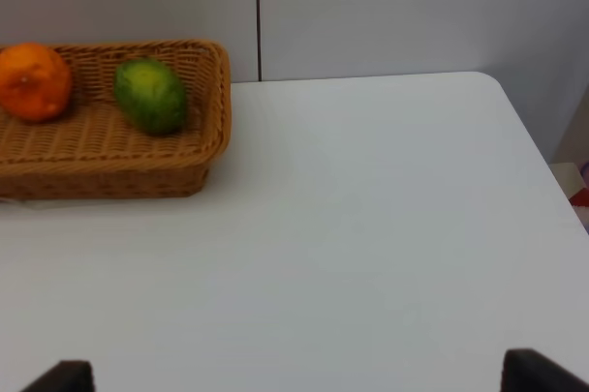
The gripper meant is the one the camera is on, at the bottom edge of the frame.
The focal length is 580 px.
How far forward along the gripper's pointing direction does the tan basket at <96, 174> sit relative to the gripper's fingertips?

363 mm

Left or right: where is the tan basket at <96, 174> relative to the jaws?

left

